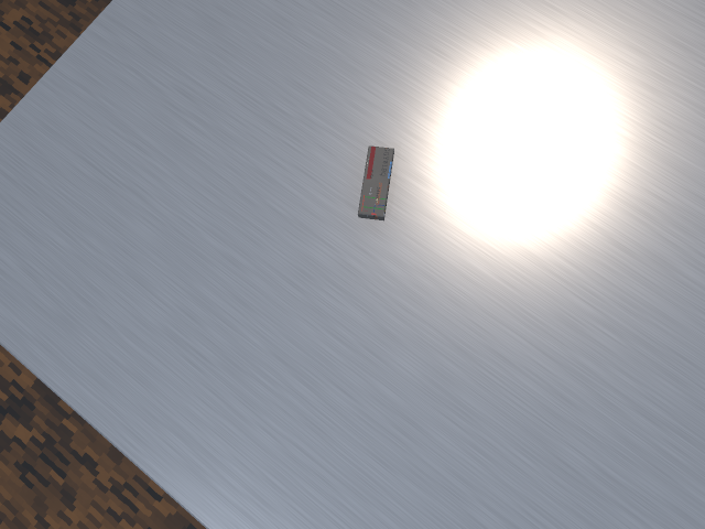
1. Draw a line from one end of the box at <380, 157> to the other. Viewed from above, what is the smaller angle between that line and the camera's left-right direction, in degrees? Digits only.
81
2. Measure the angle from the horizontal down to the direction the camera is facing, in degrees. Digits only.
75
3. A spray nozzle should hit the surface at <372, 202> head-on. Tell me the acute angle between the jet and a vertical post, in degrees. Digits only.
0
